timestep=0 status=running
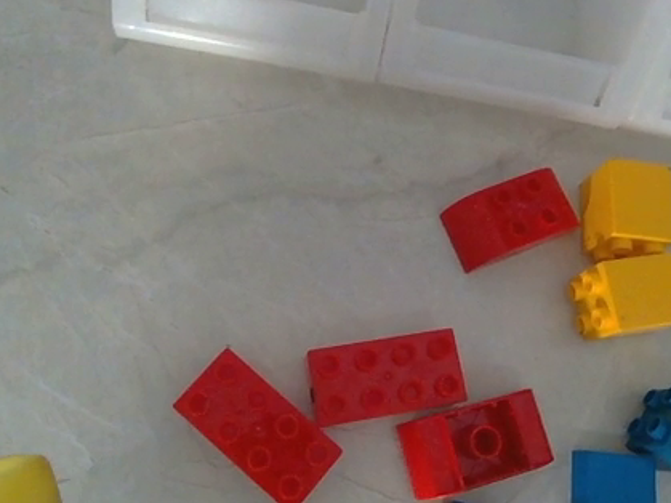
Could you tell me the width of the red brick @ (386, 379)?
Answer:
32 millimetres
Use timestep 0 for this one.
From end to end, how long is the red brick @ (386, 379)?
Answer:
65 millimetres
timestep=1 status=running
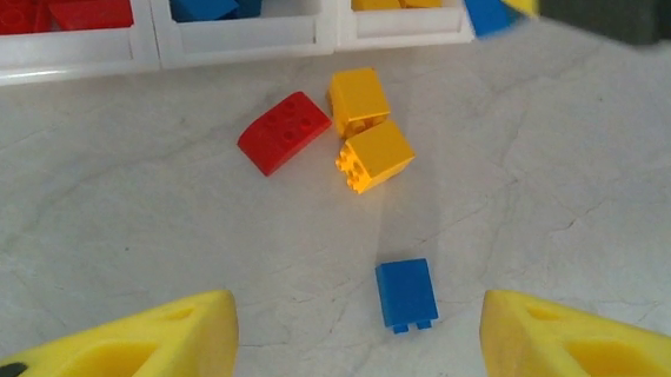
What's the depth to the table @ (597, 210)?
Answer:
373 millimetres
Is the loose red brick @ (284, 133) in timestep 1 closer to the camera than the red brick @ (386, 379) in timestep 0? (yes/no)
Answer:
no
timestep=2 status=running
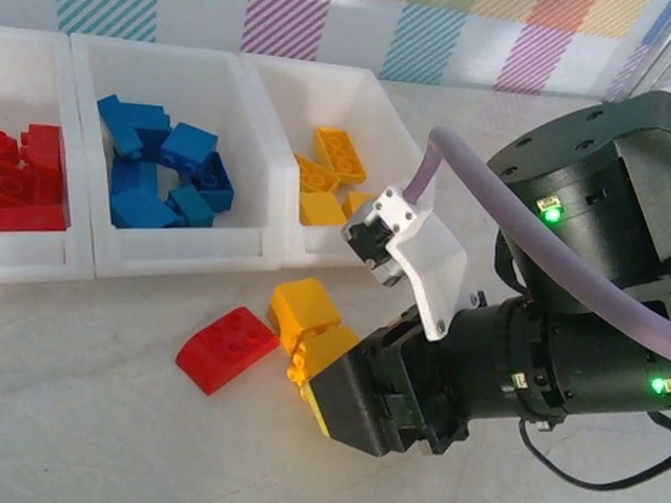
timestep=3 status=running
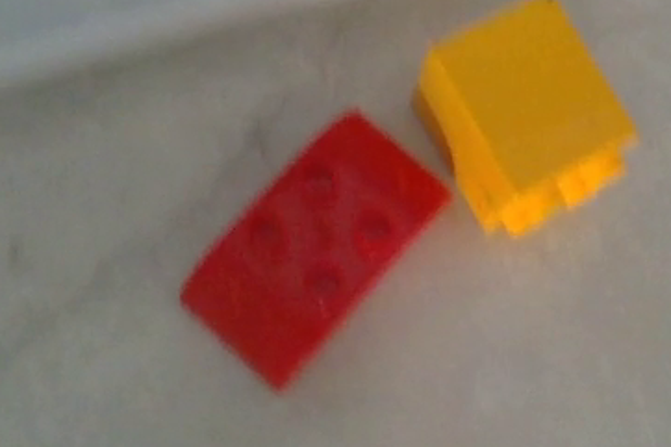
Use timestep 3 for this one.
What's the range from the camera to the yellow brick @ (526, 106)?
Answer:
154 millimetres
